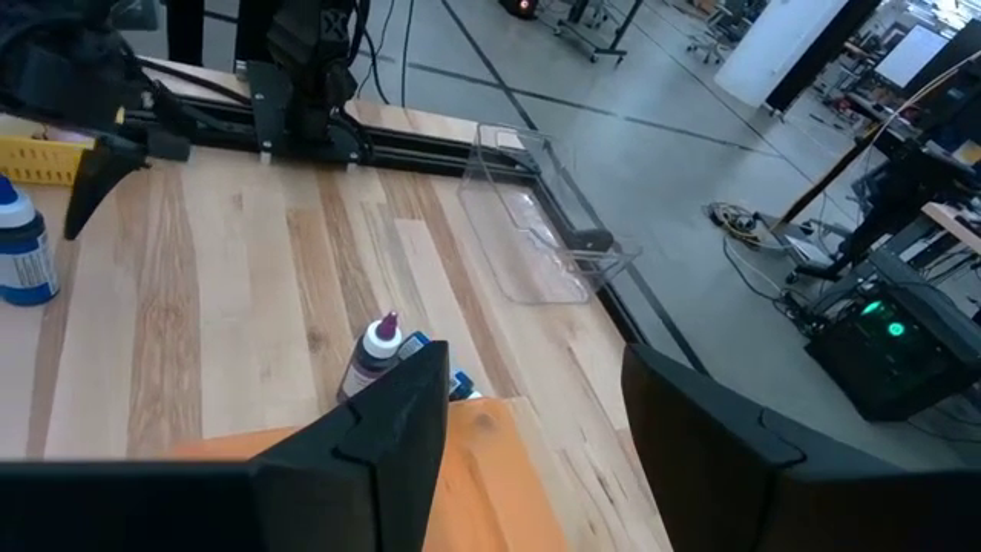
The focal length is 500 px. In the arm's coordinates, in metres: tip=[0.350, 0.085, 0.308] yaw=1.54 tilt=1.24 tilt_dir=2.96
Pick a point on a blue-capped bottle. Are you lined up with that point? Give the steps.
Blue-capped bottle: at (28, 276)
Going straight down, the gripper lands: below the image
Offset right in the image ≈ -0.267 m
Offset up in the image ≈ 0.205 m
Image right, in the arm's axes = (cos(yaw), sin(yaw)) = (cos(1.54), sin(1.54)) = (0.031, 1.000)
Image up, in the arm's axes = (-sin(yaw), cos(yaw)) = (-1.000, 0.031)
Move = offset right * image right + offset up * image up = -0.267 * (0.031, 1.000) + 0.205 * (-1.000, 0.031) = (-0.213, -0.261) m
New position = tip + move = (0.350, 0.085) + (-0.213, -0.261) = (0.137, -0.176) m
Length of the move = sqrt((-0.213)^2 + (-0.261)^2) = 0.337 m
Lined up (within 0.02 m)? 0.337 >= 0.02, so no
